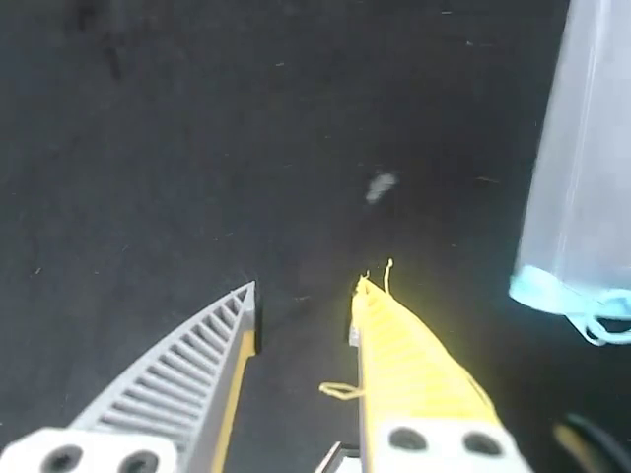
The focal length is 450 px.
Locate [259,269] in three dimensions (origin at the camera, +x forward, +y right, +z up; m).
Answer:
(0.231, -0.023, -0.020)

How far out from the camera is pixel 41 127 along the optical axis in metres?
0.236

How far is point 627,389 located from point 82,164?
0.294 m

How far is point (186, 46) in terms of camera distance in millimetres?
220

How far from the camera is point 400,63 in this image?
0.211 metres

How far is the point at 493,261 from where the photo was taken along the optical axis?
0.706 feet

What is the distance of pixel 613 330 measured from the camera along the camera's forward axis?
20.9 cm

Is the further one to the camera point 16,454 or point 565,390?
point 565,390

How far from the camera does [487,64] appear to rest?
20.7 cm

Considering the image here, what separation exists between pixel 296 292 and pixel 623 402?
166 millimetres

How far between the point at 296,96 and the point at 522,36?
106mm

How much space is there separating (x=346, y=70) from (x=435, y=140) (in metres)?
0.054

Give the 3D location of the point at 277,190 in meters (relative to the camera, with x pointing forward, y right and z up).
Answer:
(0.226, -0.014, 0.020)

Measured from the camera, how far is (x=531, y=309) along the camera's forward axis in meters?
0.215

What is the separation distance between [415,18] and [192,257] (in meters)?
0.159

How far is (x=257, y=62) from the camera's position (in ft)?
0.714

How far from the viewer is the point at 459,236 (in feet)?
0.709

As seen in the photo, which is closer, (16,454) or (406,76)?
(16,454)

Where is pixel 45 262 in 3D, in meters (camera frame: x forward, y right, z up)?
(0.248, -0.143, -0.018)

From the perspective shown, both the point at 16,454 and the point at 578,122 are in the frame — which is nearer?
the point at 16,454

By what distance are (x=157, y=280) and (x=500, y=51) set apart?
202 millimetres
